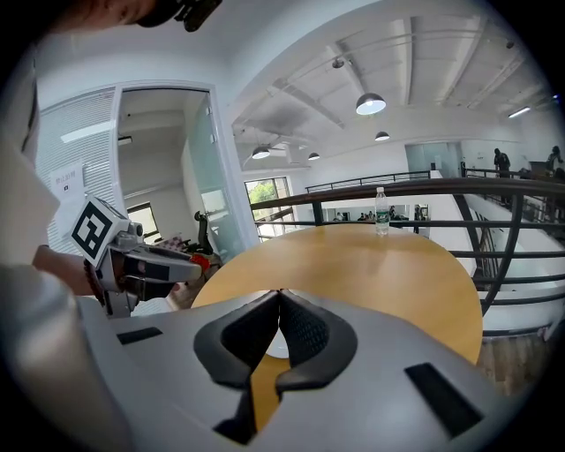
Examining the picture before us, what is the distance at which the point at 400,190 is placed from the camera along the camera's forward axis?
563 millimetres

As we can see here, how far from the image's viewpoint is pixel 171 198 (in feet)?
9.853

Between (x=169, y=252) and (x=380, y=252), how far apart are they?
0.632m

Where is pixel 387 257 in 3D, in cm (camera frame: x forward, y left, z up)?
(40.2, -38.6, -12.8)

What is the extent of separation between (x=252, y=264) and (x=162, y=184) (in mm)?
3915

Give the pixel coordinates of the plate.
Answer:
[275,347]

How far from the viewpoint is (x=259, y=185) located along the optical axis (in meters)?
5.722

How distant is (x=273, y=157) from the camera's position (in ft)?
17.579

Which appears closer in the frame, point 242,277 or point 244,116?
point 242,277

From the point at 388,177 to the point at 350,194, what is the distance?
5919 millimetres

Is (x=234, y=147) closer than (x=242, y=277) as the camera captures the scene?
No

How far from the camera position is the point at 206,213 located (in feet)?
6.285

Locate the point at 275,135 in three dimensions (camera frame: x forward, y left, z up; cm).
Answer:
(468.2, 24.7, 342.7)

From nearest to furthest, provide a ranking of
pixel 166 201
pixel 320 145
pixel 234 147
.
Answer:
pixel 234 147, pixel 166 201, pixel 320 145

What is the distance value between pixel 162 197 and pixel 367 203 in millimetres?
7251

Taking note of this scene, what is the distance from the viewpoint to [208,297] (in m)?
0.423

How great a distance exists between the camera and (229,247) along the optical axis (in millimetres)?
1643

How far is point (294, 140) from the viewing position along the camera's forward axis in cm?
423.1
